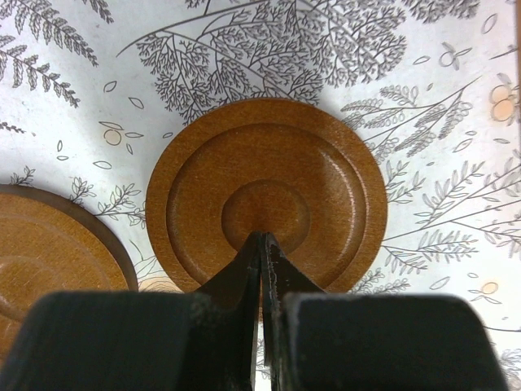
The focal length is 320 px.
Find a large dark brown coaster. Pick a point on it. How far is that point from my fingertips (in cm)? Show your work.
Where the fingertips would meet: pixel (261, 239), depth: about 14.9 cm
Large dark brown coaster: pixel (275, 166), depth: about 13.9 cm
Ahead = object depth - fingertip depth = 13.9 - 14.9 = -1.0 cm
Right of the fingertips: about 0.6 cm
Down from the fingertips: about -3.3 cm
Straight-line distance = sqrt(ahead^2 + right^2 + down^2) = sqrt((-1.0)^2 + 0.6^2 + (-3.3)^2) = 3.5 cm
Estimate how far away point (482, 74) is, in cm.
13.6
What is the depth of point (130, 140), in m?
0.14
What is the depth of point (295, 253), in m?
0.15
